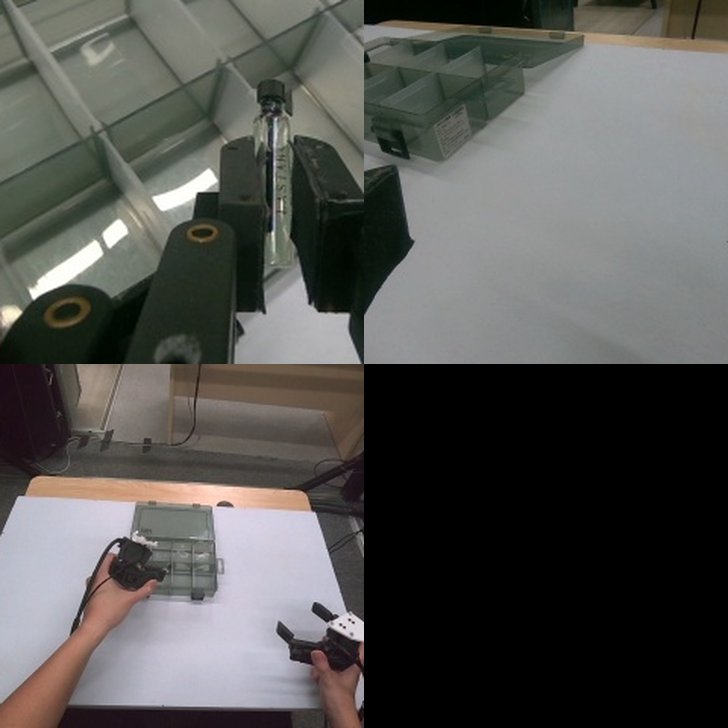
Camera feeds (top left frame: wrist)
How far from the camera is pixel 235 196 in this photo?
0.264 feet

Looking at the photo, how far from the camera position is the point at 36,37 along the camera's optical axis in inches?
5.19

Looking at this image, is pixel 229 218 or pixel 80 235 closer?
pixel 229 218

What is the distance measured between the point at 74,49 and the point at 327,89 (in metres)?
0.113

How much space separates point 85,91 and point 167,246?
12.1 cm

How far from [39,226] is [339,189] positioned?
11.4 cm

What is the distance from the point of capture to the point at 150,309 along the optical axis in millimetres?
58

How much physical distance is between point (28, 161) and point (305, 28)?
11.9 centimetres

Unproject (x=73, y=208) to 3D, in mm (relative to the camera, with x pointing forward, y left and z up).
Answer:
(157, 40, -10)

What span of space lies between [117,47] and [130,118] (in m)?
0.068

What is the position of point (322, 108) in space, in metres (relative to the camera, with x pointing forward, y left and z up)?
(0.179, -0.065, 0.034)

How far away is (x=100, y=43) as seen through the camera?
0.596 ft

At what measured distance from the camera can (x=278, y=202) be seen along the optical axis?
0.314 feet

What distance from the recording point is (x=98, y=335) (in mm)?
58

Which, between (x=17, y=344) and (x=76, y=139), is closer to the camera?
(x=17, y=344)

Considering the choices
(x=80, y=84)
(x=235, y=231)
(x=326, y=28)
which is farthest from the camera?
(x=80, y=84)

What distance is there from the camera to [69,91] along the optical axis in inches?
5.01

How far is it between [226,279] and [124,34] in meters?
0.151

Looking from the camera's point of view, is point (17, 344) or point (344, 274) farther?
point (344, 274)

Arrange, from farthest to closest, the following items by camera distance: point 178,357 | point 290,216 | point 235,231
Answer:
point 290,216
point 235,231
point 178,357

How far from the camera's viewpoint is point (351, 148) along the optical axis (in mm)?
174

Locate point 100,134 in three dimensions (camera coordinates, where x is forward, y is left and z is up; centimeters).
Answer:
(12.3, 2.4, 1.4)

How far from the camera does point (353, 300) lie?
0.076 meters
